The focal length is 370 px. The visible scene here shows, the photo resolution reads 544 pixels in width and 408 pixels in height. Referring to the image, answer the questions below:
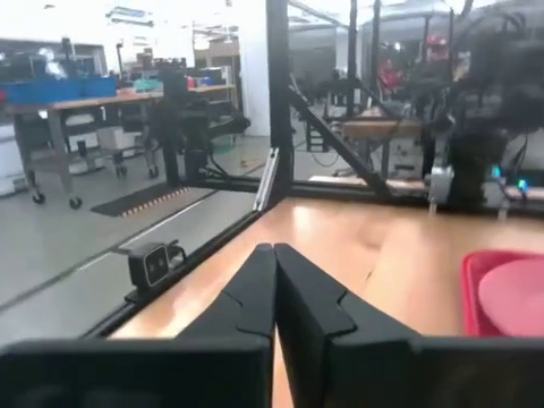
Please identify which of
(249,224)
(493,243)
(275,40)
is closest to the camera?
(493,243)

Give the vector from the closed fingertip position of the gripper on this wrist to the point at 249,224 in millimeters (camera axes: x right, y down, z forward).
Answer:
(-43, 20, 566)

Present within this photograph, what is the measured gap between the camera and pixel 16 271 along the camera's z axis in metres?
2.214

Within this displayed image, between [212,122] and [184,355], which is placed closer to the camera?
[184,355]

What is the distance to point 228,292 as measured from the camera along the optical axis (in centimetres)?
7.4

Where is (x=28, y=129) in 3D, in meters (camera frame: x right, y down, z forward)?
(-2.556, -0.781, 3.640)

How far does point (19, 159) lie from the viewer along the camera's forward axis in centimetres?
378.0

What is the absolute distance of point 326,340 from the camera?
0.211ft

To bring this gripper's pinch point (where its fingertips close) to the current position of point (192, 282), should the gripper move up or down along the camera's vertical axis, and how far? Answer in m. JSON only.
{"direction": "down", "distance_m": 0.085}

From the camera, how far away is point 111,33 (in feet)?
14.519

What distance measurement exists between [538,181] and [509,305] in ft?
8.150

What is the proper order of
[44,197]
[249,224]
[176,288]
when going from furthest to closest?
[44,197]
[249,224]
[176,288]

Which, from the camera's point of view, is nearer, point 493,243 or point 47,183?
point 493,243

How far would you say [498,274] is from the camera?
444 mm

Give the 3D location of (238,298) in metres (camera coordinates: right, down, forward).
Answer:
(-0.007, 0.018, 0.071)

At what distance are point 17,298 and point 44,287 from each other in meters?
0.139

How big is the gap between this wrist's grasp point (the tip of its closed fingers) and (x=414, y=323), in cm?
33.9

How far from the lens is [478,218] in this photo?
2.206ft

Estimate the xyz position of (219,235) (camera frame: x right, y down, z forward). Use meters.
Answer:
(-0.092, 0.054, 0.631)

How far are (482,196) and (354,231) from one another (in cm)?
25.8

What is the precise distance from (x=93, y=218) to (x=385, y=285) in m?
3.136

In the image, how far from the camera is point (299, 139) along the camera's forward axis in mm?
900

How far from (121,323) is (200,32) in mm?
5016

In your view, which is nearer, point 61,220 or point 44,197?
point 61,220

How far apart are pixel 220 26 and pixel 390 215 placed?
482.3cm

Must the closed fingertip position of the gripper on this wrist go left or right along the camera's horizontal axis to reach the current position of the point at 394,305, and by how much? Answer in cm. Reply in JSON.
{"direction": "right", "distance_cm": 13.7}

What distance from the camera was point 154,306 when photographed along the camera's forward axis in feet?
1.396
